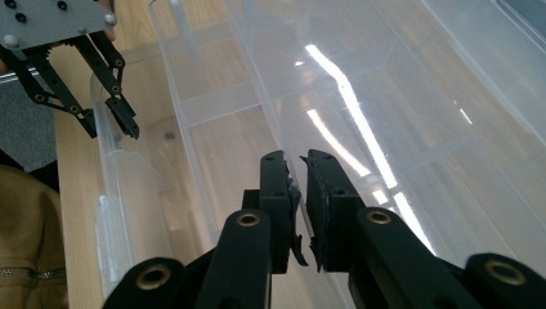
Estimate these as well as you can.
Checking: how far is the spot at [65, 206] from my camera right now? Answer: ~0.299 meters
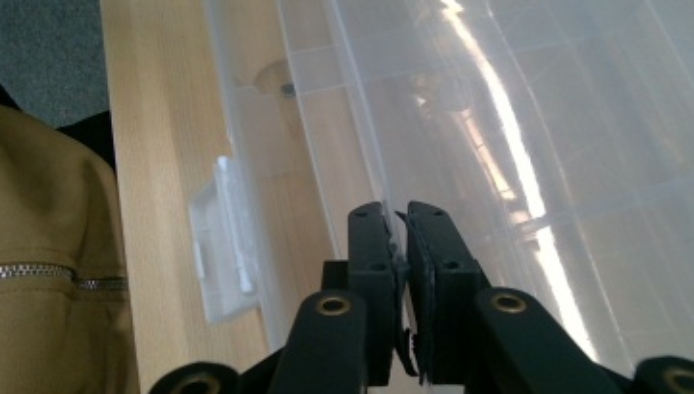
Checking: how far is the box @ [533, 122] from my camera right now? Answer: ~0.240 meters
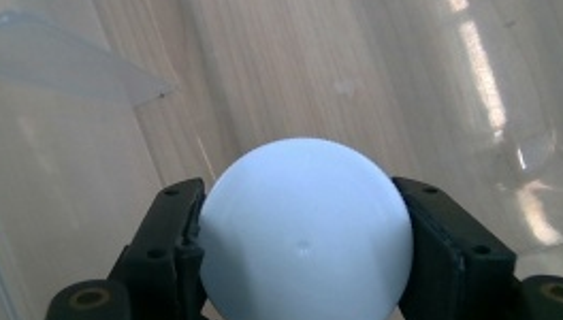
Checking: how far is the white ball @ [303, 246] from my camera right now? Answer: ~0.085 meters
